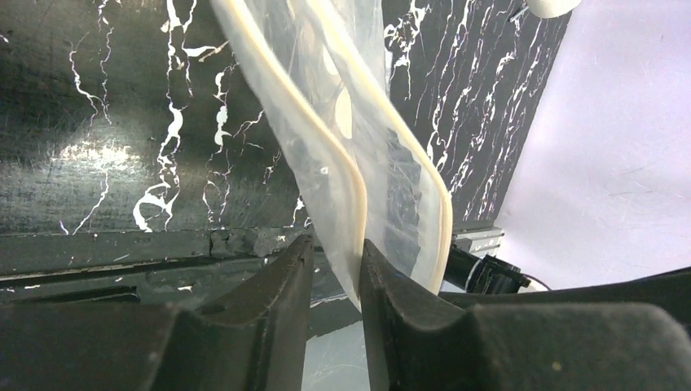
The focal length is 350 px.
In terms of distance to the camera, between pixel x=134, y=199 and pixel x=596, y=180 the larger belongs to pixel x=596, y=180.
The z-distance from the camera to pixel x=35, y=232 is 201 mm.
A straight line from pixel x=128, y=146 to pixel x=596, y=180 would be 823 mm long.
